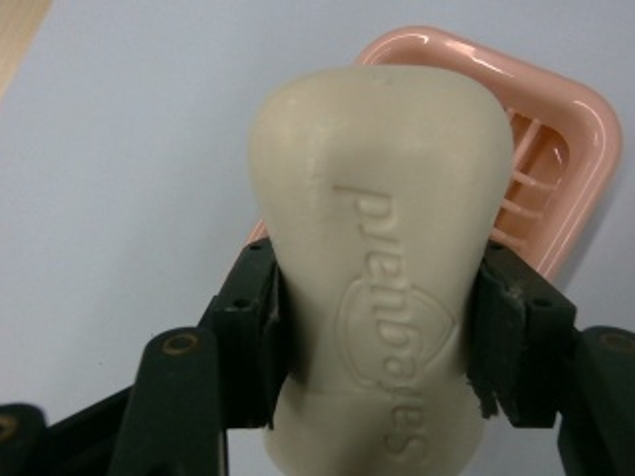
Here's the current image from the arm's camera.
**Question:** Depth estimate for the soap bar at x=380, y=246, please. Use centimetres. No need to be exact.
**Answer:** The depth is 7 cm.

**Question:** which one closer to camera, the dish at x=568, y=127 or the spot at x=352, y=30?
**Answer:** The dish at x=568, y=127 is the nearer one.

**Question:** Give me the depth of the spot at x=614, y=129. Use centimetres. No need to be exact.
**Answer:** Close to 11 cm.

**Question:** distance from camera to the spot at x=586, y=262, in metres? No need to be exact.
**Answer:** 0.15 m, roughly.

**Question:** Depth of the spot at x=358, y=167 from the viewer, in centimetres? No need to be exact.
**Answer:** Close to 7 cm.

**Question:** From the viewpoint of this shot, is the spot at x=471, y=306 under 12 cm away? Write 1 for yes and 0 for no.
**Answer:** 1

